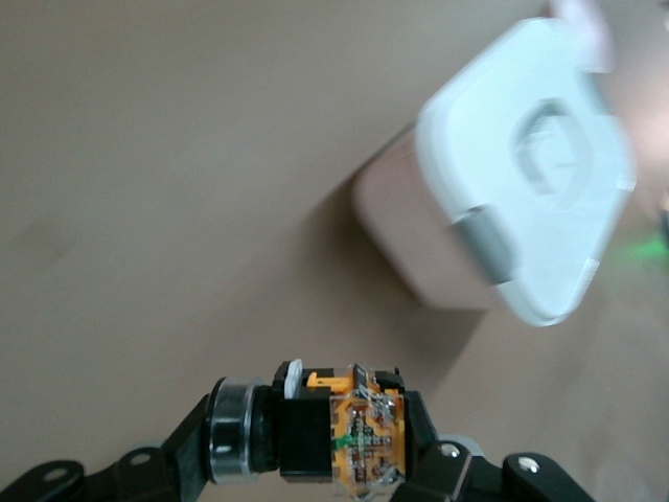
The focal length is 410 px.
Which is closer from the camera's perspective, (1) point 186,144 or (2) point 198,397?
(2) point 198,397

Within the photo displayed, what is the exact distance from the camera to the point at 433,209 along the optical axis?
33.2cm

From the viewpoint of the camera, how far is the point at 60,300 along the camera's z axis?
0.975 ft

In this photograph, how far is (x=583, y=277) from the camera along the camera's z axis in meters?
0.41

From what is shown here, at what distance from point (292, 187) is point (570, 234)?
0.28 meters

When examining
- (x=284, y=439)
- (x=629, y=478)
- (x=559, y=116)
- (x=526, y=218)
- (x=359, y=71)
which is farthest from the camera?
(x=629, y=478)

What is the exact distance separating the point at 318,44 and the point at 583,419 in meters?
0.67

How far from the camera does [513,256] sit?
0.35 metres

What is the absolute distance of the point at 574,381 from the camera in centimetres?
63.5

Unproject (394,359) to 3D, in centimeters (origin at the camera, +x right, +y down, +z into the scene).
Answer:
(6.3, 11.6, 45.2)

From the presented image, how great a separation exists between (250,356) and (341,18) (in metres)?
0.42

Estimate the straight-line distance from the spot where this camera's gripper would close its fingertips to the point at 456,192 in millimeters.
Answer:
222

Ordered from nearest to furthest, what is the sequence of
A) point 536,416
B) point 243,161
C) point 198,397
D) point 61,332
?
point 61,332
point 198,397
point 243,161
point 536,416

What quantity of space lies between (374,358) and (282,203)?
19.2 cm

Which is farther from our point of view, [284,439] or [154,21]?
[154,21]

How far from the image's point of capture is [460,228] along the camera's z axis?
32.6 cm

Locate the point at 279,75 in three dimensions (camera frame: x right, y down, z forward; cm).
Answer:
(-6.3, -19.5, 43.7)

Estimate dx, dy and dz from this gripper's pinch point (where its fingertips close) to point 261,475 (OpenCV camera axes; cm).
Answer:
(-5.6, 13.0, 18.8)

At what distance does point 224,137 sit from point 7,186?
17.5cm

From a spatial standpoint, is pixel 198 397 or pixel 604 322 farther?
pixel 604 322

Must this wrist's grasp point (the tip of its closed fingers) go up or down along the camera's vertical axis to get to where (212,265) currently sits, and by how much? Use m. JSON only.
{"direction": "up", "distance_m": 0.054}

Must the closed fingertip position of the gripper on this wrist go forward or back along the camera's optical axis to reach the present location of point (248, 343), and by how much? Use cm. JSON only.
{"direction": "forward", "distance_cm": 20.3}

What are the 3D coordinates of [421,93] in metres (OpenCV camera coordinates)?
(0.116, -0.224, 0.558)

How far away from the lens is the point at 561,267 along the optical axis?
0.39 metres

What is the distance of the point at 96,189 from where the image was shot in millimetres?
323

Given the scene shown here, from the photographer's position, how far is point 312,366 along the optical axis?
397mm

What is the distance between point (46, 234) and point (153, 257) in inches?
2.97
